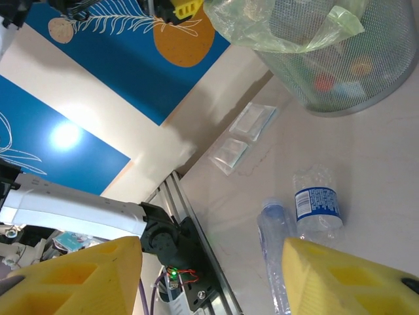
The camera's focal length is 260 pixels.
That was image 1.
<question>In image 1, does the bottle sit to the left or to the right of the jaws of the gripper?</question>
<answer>right</answer>
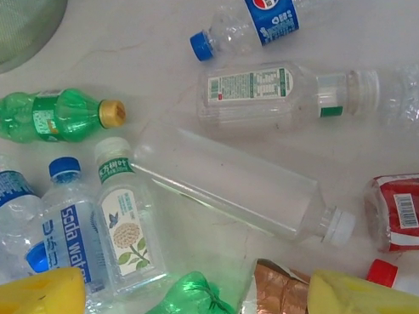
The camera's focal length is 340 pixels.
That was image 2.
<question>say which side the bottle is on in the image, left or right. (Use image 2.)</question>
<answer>left</answer>
